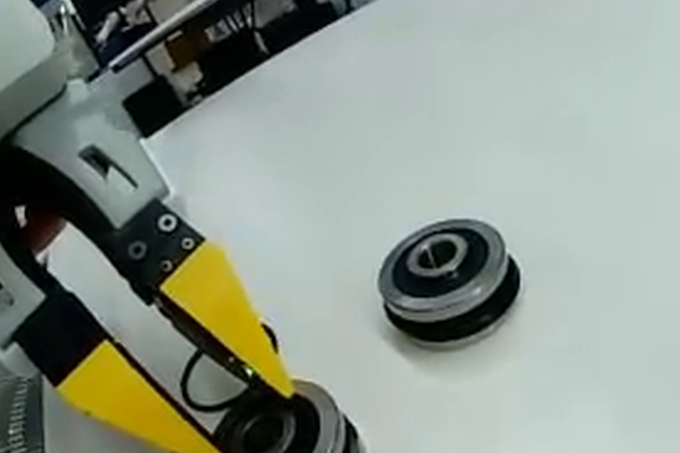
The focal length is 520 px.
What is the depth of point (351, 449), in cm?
13.0
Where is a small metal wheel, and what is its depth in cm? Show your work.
Pixel: (447, 279)
Edges: (388, 314), (509, 254)
Apparent size = √((509 - 388)² + (314 - 254)²) = 135 px
Physical size ≈ 4.1 cm
Depth = focal length × physical size / apparent size = 520 × 4.1 / 135 = 15.8 cm
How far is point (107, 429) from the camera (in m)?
0.196
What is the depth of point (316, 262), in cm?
22.6
